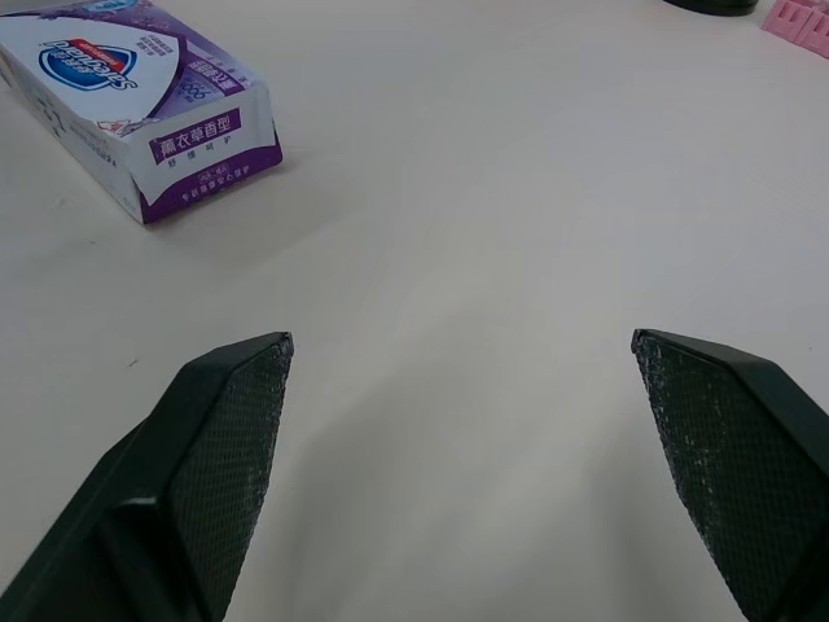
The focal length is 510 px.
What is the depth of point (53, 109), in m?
0.18
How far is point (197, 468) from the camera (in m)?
0.06
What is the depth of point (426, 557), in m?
0.11
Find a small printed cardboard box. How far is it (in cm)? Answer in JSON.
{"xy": [165, 117], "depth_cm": 16.0}
